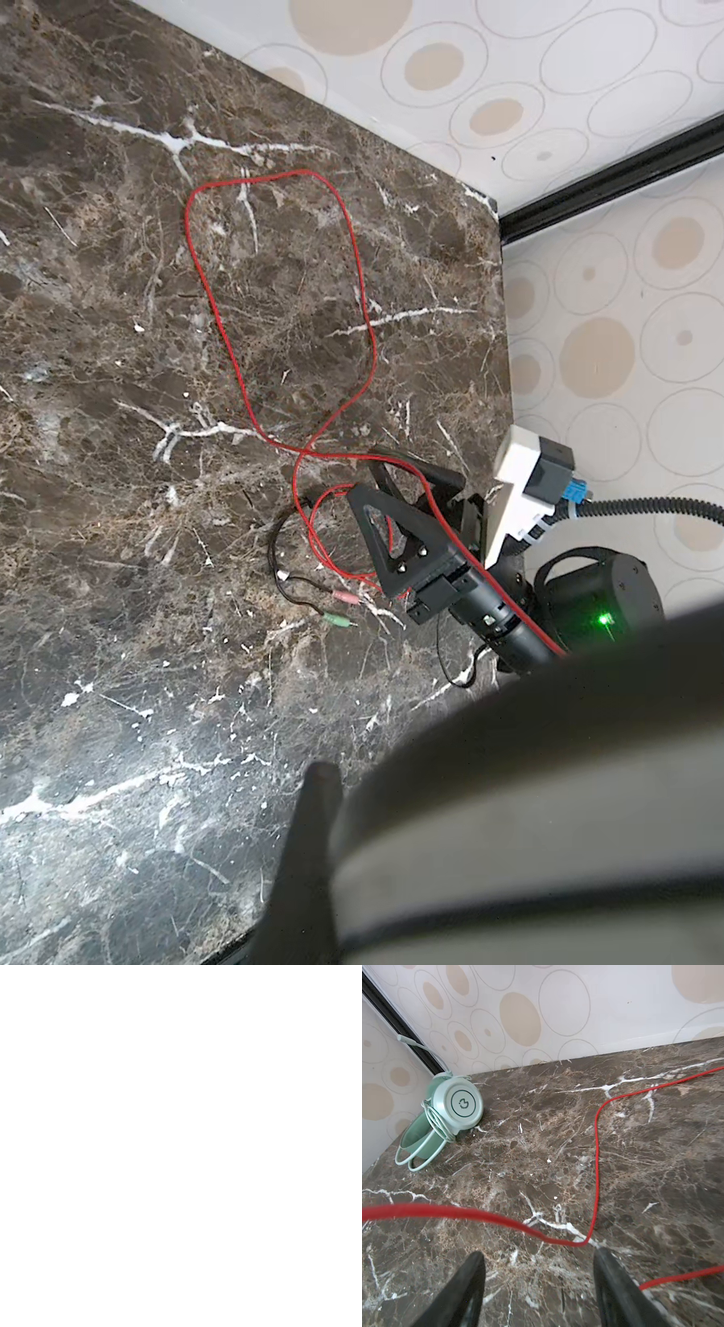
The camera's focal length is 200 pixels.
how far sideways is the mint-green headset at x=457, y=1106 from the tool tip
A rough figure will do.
16 cm to the left or so.
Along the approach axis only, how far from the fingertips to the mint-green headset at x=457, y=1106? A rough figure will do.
Estimated 33 cm.
